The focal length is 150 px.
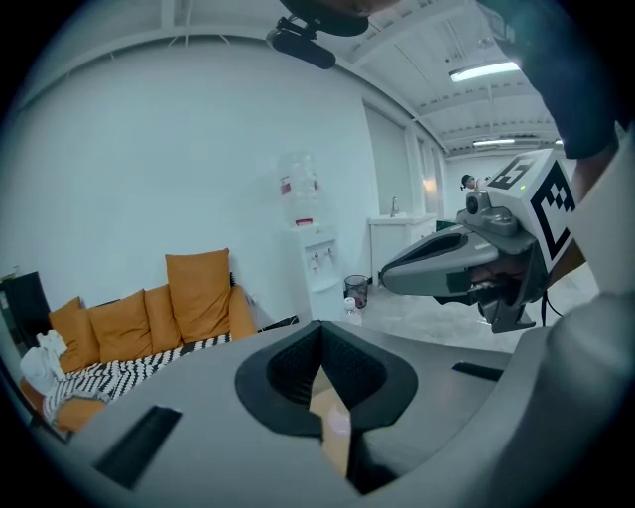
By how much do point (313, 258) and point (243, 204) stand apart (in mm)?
645

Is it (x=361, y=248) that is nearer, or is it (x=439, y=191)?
(x=361, y=248)

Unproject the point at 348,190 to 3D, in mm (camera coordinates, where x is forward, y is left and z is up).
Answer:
(1544, -330, 642)

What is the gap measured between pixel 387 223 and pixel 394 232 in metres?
0.125

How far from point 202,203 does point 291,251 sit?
0.708 meters

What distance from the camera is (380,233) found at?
5.490 feet

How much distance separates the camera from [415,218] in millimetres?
1348

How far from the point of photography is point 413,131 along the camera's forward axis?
7.874 ft

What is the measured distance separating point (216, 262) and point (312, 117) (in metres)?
1.555

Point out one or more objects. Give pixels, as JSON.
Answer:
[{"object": "water dispenser", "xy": [315, 261]}]

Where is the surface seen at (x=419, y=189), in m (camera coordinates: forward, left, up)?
(2.642, -2.105, 1.272)

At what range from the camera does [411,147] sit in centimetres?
250.3

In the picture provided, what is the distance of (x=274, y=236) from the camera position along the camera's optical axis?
1.162 meters

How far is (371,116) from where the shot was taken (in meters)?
1.855

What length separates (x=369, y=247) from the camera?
1838 millimetres

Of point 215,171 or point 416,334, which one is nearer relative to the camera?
point 215,171

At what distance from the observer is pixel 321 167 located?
1325 mm

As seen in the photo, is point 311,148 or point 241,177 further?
point 311,148
